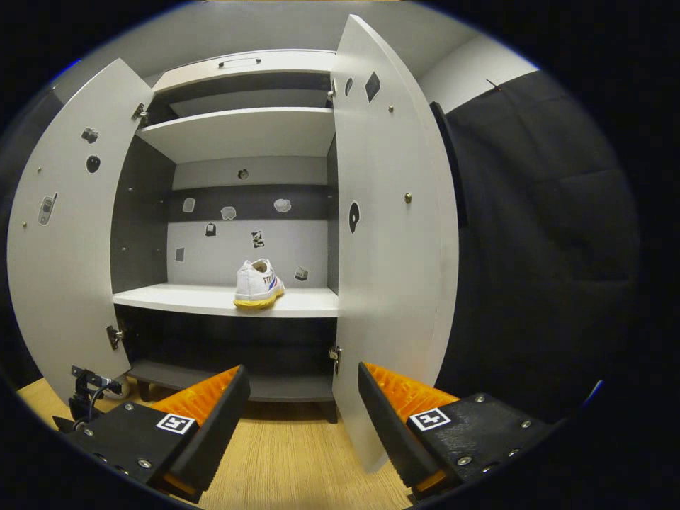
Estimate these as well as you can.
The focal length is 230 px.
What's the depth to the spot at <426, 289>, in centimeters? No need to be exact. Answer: 14 cm.
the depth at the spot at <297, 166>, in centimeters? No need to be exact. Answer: 64 cm.
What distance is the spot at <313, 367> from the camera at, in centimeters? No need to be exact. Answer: 47 cm.
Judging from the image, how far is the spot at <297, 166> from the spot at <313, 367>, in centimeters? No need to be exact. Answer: 64 cm.
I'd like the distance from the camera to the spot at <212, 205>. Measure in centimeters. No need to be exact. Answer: 58 cm.
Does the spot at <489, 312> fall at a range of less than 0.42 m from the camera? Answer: No.
